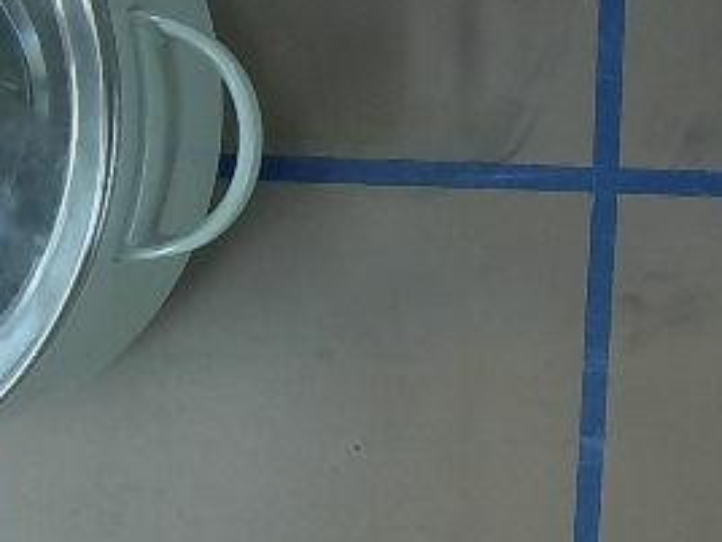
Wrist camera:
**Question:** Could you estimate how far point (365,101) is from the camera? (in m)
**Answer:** I'd say 0.48m.

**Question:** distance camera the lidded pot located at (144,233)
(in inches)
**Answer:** I'd estimate 15in.

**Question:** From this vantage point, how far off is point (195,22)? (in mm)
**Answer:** It's roughly 417mm from the lens.

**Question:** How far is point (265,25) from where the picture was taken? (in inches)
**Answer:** 19in or so.

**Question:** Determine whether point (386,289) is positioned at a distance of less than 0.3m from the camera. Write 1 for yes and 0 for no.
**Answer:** 0

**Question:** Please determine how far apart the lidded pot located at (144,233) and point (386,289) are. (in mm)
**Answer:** I'd say 132mm.

